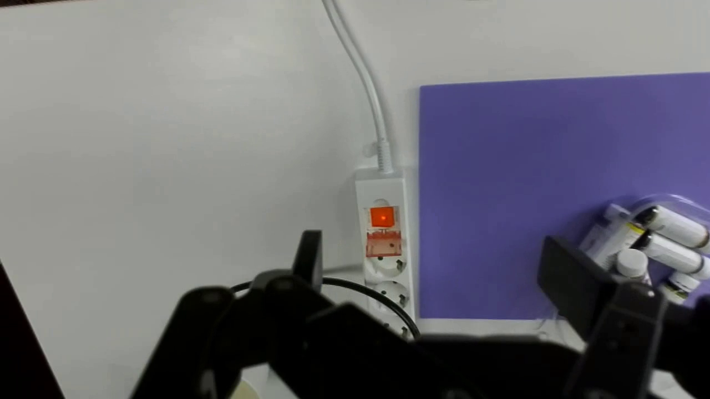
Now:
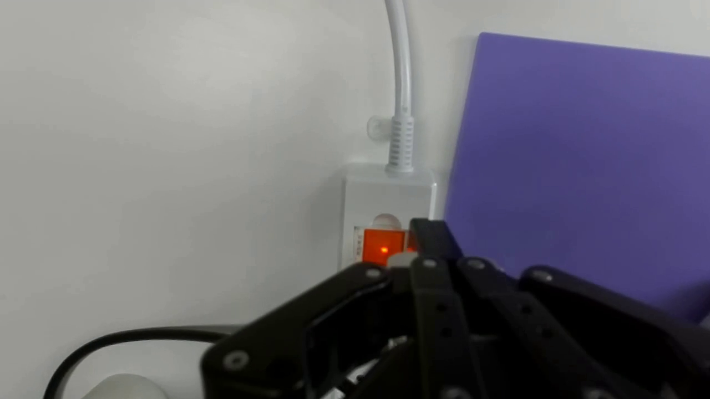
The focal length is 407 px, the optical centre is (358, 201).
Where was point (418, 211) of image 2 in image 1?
[397, 195]
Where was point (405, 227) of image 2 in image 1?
[392, 204]
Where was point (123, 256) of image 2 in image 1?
[233, 240]
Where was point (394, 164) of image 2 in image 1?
[381, 169]
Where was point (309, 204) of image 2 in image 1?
[336, 197]
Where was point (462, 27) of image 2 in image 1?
[410, 84]
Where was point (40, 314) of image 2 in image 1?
[189, 280]
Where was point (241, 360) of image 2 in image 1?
on the gripper
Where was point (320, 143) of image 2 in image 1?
[338, 161]
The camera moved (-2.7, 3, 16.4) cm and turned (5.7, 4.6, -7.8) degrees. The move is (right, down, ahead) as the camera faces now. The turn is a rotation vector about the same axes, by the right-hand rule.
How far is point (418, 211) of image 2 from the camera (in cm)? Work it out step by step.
Match in image 1: (397, 195)
Lens distortion: small
Corrected for the turn = (397, 195) rotated by (-5.7, -4.6, 7.8) degrees = (362, 239)
Shift in x = 362 - 418 = -56 px
Pixels from centre = 362 - 358 = 4 px
Depth = (focal length * move right - pixels from centre * move ahead) / shift = (407 * (-2.7) - 4 * 16.4) / (-56) = (-1098.9 - 65.6) / (-56) = -1164.5 / (-56) = 20.8 cm
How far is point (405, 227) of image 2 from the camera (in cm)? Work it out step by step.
Match in image 1: (392, 204)
Lens distortion: small
Corrected for the turn = (392, 204) rotated by (-5.7, -4.6, 7.8) degrees = (356, 247)
Shift in x = 356 - 405 = -49 px
Pixels from centre = 356 - 358 = -2 px
Depth = (focal length * move right - pixels from centre * move ahead) / shift = (407 * (-2.7) - (-2) * 16.4) / (-49) = (-1098.9 - (-32.8)) / (-49) = -1066.1 / (-49) = 21.8 cm
